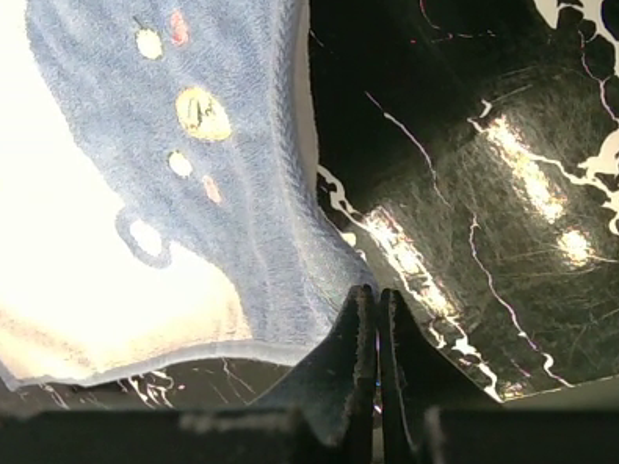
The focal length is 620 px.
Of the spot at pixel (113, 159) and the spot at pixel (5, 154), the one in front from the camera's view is the spot at pixel (113, 159).
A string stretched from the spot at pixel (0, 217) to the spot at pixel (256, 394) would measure 7.3 inches.
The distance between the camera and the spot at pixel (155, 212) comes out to 12.1 inches.
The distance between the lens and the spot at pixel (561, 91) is 7.3 inches.
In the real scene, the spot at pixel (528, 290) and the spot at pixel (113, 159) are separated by 7.7 inches, point to point.
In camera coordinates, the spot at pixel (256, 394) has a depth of 14.3 inches.
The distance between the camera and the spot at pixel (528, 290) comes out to 9.1 inches.
